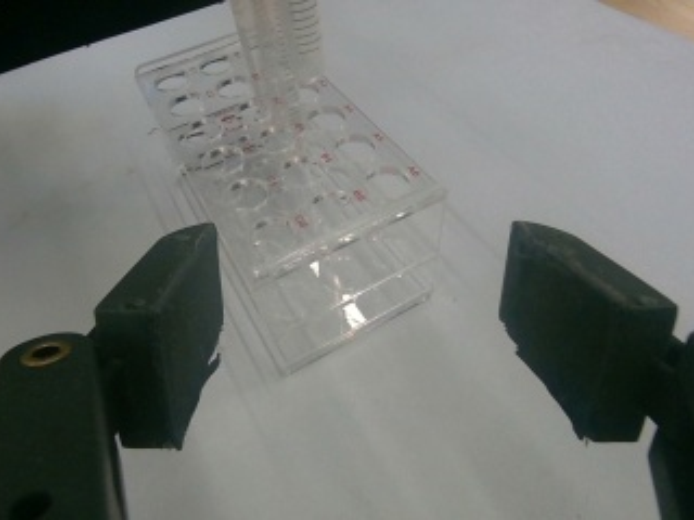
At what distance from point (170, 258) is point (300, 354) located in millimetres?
137

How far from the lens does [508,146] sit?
0.292 m

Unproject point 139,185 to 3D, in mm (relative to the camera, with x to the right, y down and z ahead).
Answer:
(-128, -46, 287)

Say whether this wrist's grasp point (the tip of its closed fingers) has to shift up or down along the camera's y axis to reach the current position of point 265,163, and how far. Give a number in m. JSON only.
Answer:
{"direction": "up", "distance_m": 0.046}

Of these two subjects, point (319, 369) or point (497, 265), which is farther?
point (497, 265)

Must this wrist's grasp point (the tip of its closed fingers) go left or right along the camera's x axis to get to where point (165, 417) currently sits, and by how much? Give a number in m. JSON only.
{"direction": "left", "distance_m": 0.032}

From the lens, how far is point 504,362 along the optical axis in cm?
20.7

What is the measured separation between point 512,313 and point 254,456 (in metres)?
0.133

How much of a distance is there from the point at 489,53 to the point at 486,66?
18mm

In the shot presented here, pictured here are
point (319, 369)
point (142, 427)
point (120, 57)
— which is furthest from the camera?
point (120, 57)

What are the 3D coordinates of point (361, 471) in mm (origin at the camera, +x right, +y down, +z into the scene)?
(5, 82, 183)

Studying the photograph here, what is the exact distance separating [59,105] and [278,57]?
0.220 metres

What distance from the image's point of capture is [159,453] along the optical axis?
18.9cm

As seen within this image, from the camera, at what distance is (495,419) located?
0.632ft

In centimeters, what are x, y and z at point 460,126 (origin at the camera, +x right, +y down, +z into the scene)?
(7.3, -8.6, 30.5)

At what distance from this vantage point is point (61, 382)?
6.1cm

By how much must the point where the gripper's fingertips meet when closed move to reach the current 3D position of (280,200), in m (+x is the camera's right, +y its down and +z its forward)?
(-0.030, -0.029, 0.065)

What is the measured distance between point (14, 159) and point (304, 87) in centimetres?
22.5

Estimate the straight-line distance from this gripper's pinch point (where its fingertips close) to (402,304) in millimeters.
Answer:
114

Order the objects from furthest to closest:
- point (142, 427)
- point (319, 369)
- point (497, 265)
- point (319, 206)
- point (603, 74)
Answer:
point (603, 74) → point (497, 265) → point (319, 369) → point (319, 206) → point (142, 427)

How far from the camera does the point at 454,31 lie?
378 mm

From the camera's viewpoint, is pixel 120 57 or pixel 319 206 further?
pixel 120 57

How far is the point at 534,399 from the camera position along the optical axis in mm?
197

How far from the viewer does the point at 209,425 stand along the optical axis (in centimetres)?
19.6

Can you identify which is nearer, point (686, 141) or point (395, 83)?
point (686, 141)

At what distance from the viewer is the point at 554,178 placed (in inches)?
10.75
